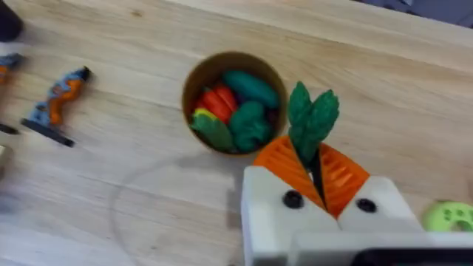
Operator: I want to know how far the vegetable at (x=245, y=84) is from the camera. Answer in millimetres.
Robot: 365 mm
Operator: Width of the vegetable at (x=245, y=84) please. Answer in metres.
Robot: 0.032 m
